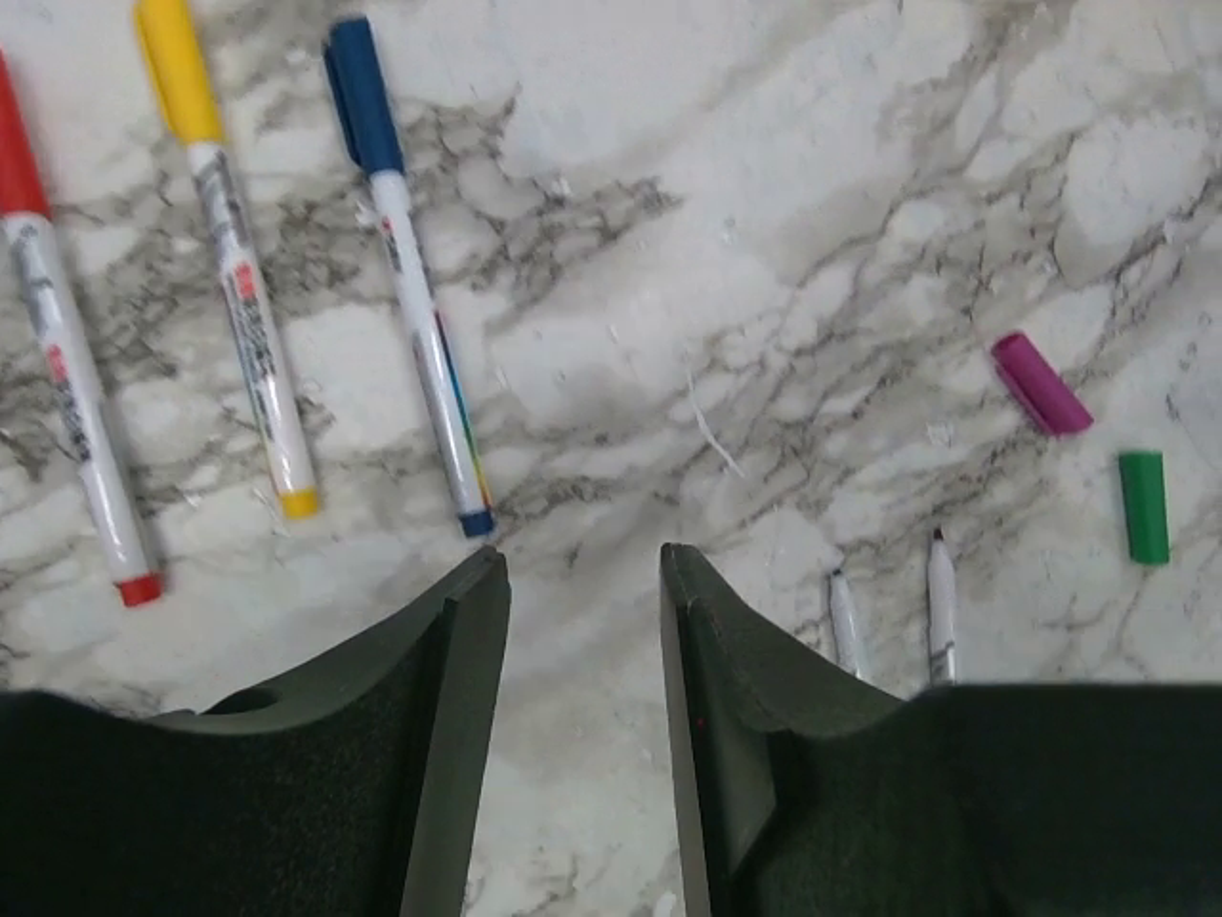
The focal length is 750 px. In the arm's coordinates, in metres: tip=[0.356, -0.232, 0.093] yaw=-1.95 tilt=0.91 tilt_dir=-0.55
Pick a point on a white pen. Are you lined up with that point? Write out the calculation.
White pen: at (48, 297)
Going straight down, the gripper lands at: (535, 535)
Gap right in the image ≈ -0.121 m
Gap up in the image ≈ 0.061 m
Image right, in the arm's axes = (cos(yaw), sin(yaw)) = (cos(-1.95), sin(-1.95)) = (-0.370, -0.929)
Image up, in the arm's axes = (-sin(yaw), cos(yaw)) = (0.929, -0.370)
Move = gap right * image right + gap up * image up = -0.121 * (-0.370, -0.929) + 0.061 * (0.929, -0.370) = (0.101, 0.090) m
Target = tip + move = (0.356, -0.232) + (0.101, 0.090) = (0.457, -0.142) m
Distance to move = sqrt(0.101^2 + 0.090^2) = 0.135 m
Lined up (within 0.02 m)? 0.135 >= 0.02, so no
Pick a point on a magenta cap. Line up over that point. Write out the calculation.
Magenta cap: at (1024, 371)
Going straight down, the gripper lands at: (535, 535)
Gap right in the image ≈ 0.163 m
Gap up in the image ≈ 0.053 m
Image right, in the arm's axes = (cos(yaw), sin(yaw)) = (cos(-1.95), sin(-1.95)) = (-0.370, -0.929)
Image up, in the arm's axes = (-sin(yaw), cos(yaw)) = (0.929, -0.370)
Move = gap right * image right + gap up * image up = 0.163 * (-0.370, -0.929) + 0.053 * (0.929, -0.370) = (-0.011, -0.171) m
Target = tip + move = (0.356, -0.232) + (-0.011, -0.171) = (0.345, -0.403) m
Distance to move = sqrt((-0.011)^2 + (-0.171)^2) = 0.171 m
Already lined up (within 0.02 m)? 0.171 >= 0.02, so no
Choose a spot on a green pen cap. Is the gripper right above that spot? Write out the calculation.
Green pen cap: at (1142, 486)
Going straight down, the gripper lands at: (535, 535)
Gap right in the image ≈ 0.214 m
Gap up in the image ≈ 0.014 m
Image right, in the arm's axes = (cos(yaw), sin(yaw)) = (cos(-1.95), sin(-1.95)) = (-0.370, -0.929)
Image up, in the arm's axes = (-sin(yaw), cos(yaw)) = (0.929, -0.370)
Move = gap right * image right + gap up * image up = 0.214 * (-0.370, -0.929) + 0.014 * (0.929, -0.370) = (-0.066, -0.204) m
Target = tip + move = (0.356, -0.232) + (-0.066, -0.204) = (0.290, -0.436) m
Distance to move = sqrt((-0.066)^2 + (-0.204)^2) = 0.214 m
Lined up (within 0.02 m)? 0.214 >= 0.02, so no
